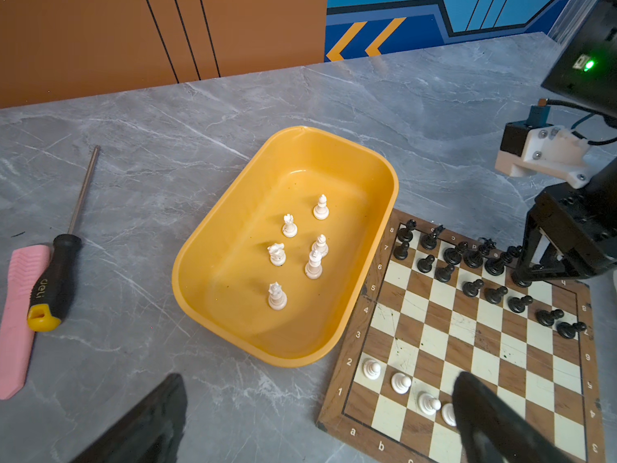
### In a left-right mirrored copy of this photo, which side shows the yellow tray @ <176, 284>, left or right?
right

### To reach the yellow tray @ <176, 284> from the image centre, should the gripper move away from or towards the image's right edge?
away from

